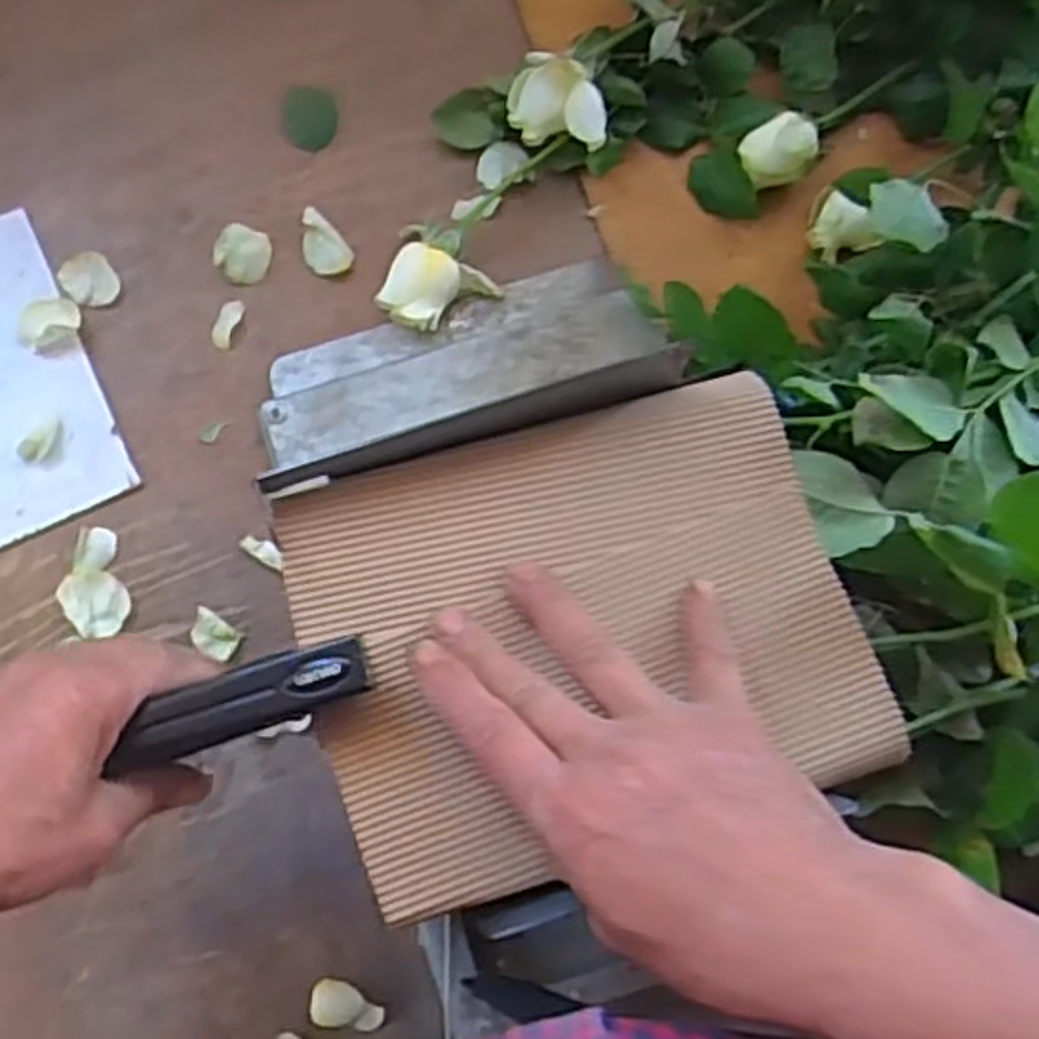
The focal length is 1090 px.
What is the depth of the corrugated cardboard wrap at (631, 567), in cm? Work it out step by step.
Endpoints: (319, 742), (836, 570)
Real size ≈ 21.3 cm
Apparent size = √((836 - 319)² + (742 - 570)²) = 545 px
Distance from the camera = focal length × real size / apparent size = 1090 × 21.3 / 545 = 42.6 cm
